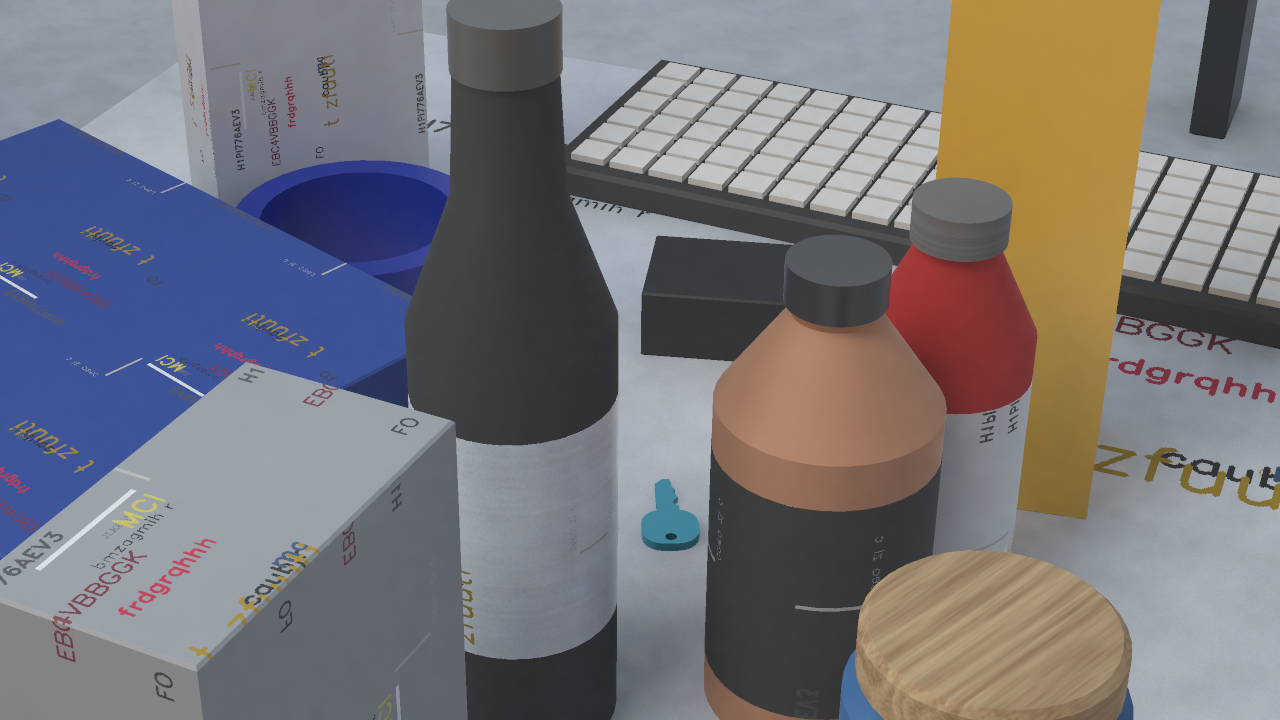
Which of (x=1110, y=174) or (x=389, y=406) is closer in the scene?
(x=389, y=406)

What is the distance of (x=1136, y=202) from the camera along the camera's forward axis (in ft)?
3.073

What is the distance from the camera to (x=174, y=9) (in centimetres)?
86.9

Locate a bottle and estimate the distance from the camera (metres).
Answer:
(814,484), 0.607 metres

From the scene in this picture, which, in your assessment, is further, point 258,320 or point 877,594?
point 258,320

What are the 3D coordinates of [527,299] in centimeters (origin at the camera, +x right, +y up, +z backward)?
(-3.0, 1.6, -58.0)

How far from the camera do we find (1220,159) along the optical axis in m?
2.869

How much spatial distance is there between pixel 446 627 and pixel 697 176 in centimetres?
43.9

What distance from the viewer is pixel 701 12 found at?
129.16 inches

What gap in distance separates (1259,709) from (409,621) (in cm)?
29.6

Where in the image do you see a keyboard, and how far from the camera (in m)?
(874, 170), 0.960 m

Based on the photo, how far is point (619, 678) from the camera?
2.261ft

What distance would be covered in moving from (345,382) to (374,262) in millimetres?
141

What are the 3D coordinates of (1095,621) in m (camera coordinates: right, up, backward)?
(0.101, -0.058, -0.480)

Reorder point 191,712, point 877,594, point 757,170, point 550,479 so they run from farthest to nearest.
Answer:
point 757,170
point 550,479
point 877,594
point 191,712

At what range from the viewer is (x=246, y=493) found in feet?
1.626

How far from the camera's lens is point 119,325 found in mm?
715

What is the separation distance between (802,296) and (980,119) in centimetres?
13.0

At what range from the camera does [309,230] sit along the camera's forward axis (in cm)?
88.9
